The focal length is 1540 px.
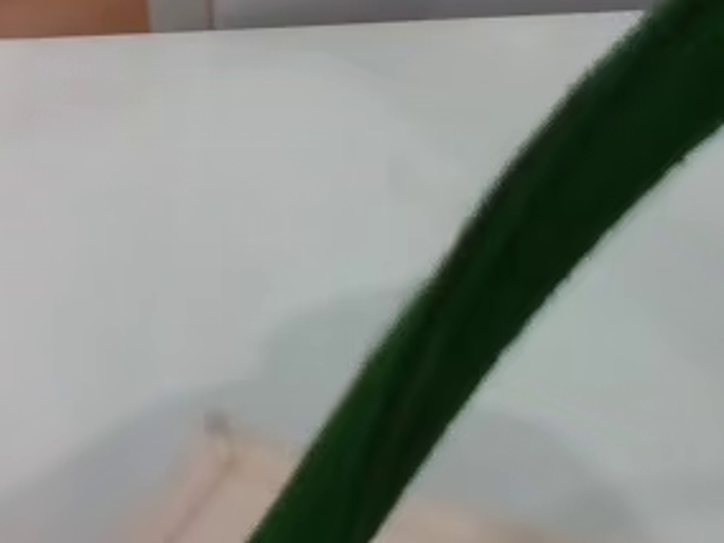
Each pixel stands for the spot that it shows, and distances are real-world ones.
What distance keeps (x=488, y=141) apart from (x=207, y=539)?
0.781ft

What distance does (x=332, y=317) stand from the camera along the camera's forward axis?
50.5cm

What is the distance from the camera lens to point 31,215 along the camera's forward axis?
0.569 m

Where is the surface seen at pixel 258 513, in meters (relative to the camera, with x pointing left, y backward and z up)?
(0.029, -0.425, -0.067)

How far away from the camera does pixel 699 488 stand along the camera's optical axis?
0.427 m

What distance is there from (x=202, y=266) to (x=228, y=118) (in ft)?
0.360

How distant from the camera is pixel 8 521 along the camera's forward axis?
42.9cm

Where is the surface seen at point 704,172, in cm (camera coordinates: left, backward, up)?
(-12.6, -57.1, 3.6)

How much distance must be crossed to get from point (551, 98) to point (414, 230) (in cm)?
11.3

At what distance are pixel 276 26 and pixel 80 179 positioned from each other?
0.184 m

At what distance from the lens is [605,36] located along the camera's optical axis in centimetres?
67.1

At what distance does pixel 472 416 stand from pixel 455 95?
0.211 metres

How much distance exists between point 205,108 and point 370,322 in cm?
17.0

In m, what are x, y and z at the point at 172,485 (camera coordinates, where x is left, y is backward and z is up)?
(0.054, -0.438, -0.061)

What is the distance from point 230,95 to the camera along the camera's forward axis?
0.643 meters

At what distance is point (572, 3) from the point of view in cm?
74.2

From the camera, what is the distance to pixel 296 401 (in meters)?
0.468

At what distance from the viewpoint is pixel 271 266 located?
20.93 inches
